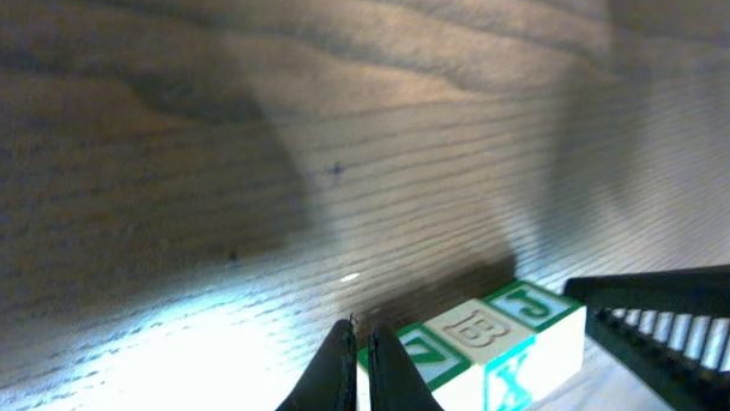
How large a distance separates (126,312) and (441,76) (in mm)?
114

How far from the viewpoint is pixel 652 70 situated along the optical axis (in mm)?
203

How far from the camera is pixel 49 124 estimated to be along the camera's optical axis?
78 millimetres

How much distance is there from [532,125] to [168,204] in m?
0.14

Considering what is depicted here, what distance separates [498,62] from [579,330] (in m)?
0.11

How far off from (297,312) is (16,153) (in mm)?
78

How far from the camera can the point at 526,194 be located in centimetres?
16.7

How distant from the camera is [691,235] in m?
0.28

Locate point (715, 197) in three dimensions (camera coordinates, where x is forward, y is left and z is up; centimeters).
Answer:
(29.1, -26.4, 0.6)

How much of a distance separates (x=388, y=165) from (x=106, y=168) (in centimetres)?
7.6

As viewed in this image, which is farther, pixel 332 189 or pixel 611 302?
pixel 611 302

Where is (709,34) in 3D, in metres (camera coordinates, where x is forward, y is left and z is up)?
(0.229, -0.204, 0.102)

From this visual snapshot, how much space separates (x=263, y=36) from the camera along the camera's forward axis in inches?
3.80

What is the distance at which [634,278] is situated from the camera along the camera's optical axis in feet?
0.48

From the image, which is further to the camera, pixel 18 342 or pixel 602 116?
pixel 602 116

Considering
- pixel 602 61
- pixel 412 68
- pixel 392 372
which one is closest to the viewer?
pixel 392 372

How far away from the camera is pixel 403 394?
0.198 feet

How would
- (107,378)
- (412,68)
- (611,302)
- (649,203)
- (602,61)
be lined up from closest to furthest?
(107,378) < (412,68) < (611,302) < (602,61) < (649,203)

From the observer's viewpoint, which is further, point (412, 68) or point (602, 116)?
point (602, 116)

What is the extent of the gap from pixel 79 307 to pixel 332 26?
9.3 centimetres

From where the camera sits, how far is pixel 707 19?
224 mm

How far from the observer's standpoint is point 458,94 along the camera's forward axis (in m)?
0.14

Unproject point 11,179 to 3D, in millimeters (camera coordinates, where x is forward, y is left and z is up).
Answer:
(77, 71, 5)
